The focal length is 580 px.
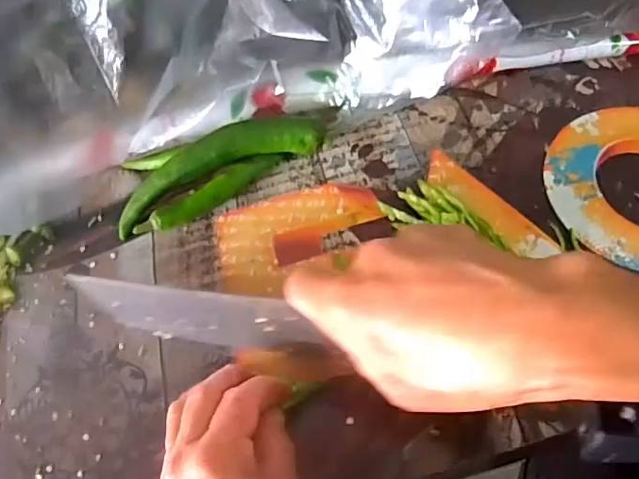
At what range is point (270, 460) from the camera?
274mm

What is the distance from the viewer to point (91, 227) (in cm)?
42.2

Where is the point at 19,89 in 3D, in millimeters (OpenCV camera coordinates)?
(-249, -131, 429)

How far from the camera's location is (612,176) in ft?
1.17

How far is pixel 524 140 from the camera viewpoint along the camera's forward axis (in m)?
0.39

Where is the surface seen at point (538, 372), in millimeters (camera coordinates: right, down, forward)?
(69, 41, 170)

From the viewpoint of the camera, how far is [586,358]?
0.533ft

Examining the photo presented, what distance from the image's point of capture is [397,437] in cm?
29.2

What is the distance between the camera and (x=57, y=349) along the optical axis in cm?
36.6

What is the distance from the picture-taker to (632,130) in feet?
1.22

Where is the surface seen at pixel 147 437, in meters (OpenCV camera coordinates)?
(-0.102, 0.116, 0.320)

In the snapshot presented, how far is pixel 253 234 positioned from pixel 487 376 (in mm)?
232

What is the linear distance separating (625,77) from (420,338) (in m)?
0.34

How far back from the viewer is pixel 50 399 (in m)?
0.34
